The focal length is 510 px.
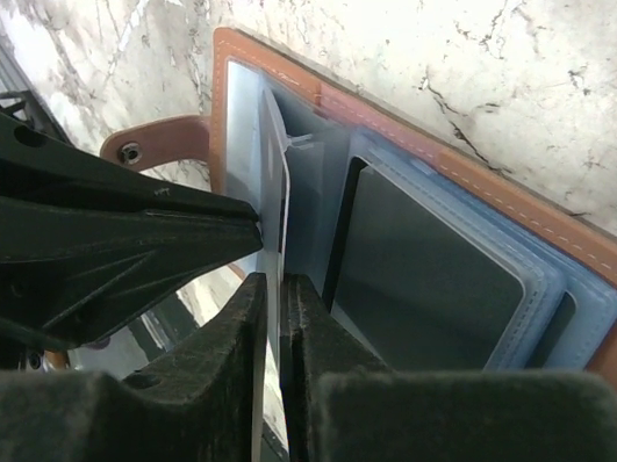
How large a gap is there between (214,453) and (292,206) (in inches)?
4.08

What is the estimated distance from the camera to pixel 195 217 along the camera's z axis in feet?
0.559

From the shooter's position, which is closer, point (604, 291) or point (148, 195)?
point (604, 291)

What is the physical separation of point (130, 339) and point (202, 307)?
7.88 inches

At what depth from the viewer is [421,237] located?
0.117 metres

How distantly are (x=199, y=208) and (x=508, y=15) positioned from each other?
0.113 meters

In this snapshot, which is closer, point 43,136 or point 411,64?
point 411,64

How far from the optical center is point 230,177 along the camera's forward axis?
191 mm

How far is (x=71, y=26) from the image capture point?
0.327 meters

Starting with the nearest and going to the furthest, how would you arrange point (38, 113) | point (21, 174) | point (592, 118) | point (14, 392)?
point (14, 392), point (592, 118), point (21, 174), point (38, 113)

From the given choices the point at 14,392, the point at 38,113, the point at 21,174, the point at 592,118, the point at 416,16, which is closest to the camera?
the point at 14,392

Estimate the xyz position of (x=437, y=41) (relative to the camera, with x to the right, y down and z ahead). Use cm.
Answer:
(2.9, -4.2, 11.2)

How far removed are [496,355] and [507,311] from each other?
0.011 meters

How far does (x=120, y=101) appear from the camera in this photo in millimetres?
293

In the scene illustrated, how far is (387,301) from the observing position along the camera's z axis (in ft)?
0.434

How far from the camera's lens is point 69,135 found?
16.64 inches

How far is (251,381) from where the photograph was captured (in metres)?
0.086

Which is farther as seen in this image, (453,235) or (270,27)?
(270,27)

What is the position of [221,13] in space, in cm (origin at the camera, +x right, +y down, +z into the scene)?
(-3.1, -7.8, 17.8)

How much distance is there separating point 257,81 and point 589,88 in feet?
0.331

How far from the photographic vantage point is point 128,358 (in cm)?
48.3

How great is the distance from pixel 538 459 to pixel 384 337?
0.108 meters

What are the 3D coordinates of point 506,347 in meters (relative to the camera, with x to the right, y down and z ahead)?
(0.041, 0.024, 0.105)
